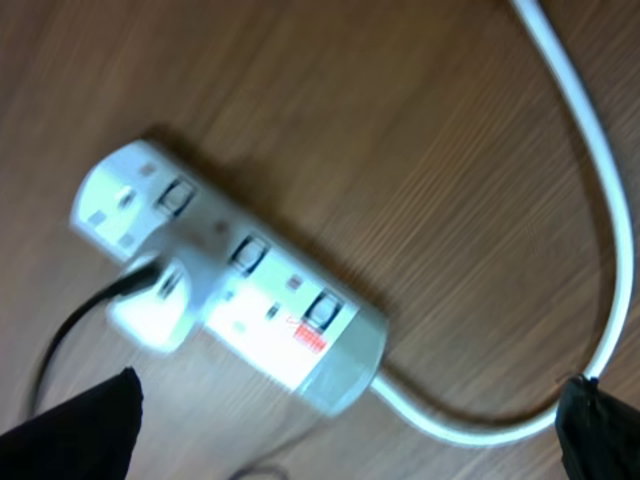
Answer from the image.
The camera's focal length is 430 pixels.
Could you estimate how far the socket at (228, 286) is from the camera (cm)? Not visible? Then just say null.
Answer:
25.6
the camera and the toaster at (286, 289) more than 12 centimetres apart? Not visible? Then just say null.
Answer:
null
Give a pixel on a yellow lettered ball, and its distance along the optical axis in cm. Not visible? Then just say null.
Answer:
null
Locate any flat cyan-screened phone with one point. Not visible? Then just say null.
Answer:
null
